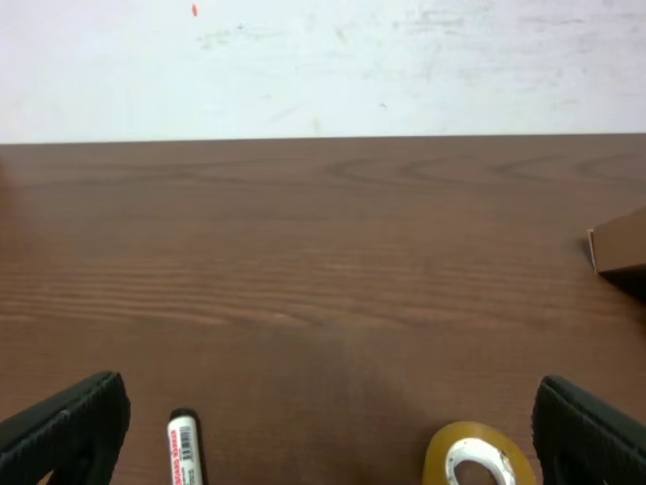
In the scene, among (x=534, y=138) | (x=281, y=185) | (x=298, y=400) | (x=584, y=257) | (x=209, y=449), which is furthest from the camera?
(x=534, y=138)

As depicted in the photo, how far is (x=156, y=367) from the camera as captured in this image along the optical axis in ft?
1.006

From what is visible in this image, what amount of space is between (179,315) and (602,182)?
458 millimetres

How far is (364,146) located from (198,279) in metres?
0.304

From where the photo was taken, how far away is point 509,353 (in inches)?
11.75

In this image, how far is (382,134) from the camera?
1.946 ft

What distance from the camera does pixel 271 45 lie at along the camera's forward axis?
1.767 ft

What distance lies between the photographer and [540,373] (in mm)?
284

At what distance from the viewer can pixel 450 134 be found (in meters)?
0.586

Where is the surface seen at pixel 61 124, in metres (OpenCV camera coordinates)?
(-0.377, -0.170, 0.628)

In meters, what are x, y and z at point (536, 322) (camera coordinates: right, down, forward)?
(0.157, 0.059, 0.320)

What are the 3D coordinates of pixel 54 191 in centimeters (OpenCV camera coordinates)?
(-32.9, -6.2, 53.4)

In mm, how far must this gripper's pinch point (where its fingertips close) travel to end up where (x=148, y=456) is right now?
208

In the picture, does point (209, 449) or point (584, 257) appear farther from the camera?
point (584, 257)

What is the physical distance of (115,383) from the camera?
95 mm

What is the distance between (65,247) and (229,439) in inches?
11.43

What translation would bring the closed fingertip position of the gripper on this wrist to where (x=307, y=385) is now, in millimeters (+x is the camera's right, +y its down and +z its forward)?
(-10, 60, 191)

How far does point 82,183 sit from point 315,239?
0.327 metres

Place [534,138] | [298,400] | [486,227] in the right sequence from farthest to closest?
[534,138] → [486,227] → [298,400]

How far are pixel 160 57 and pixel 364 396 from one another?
496 millimetres

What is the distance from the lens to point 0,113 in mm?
625

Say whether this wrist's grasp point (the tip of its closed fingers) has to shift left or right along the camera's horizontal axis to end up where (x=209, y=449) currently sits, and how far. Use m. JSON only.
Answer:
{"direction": "left", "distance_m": 0.066}

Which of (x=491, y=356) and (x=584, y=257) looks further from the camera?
(x=584, y=257)

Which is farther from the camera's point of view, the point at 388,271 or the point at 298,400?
the point at 388,271

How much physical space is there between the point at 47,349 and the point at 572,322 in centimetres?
39.0

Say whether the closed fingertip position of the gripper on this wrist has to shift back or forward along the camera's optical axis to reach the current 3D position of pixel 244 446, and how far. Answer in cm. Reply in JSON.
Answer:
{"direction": "forward", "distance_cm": 16.0}

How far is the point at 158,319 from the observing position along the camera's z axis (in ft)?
1.130
